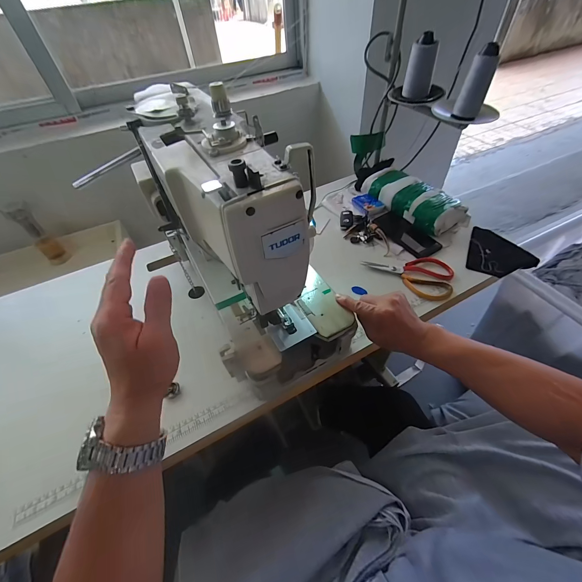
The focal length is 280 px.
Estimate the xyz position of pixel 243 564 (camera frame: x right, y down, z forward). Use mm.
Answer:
(-69, 402, 407)

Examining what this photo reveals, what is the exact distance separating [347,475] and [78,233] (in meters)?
1.099

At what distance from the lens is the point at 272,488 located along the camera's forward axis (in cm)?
49.9

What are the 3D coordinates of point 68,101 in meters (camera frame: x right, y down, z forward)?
(-0.685, -0.581, 0.853)

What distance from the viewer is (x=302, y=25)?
0.975m

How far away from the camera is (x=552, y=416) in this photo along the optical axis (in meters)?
0.328

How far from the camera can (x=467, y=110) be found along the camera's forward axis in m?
0.544

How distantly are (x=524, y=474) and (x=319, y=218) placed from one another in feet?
2.309

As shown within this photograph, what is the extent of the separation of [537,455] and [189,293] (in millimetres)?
761

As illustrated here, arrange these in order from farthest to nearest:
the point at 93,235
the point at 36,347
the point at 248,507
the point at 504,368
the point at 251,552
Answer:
the point at 93,235 > the point at 36,347 > the point at 248,507 > the point at 251,552 > the point at 504,368

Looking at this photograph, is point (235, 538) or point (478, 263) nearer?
point (235, 538)

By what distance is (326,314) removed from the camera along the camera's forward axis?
1.453ft

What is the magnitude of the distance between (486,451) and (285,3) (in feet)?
4.711

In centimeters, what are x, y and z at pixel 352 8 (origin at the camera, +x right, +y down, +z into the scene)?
(18.4, -84.9, 83.4)

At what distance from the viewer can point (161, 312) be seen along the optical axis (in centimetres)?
25.6

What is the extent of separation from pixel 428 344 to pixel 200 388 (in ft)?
1.235

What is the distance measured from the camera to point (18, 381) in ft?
2.139

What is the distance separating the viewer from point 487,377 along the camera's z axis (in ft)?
1.214

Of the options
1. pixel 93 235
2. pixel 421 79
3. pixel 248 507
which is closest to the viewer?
pixel 248 507

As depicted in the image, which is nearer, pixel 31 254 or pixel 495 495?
pixel 495 495

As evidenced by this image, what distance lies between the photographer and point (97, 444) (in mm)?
239

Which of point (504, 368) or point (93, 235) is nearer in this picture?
point (504, 368)

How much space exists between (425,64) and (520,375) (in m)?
0.627
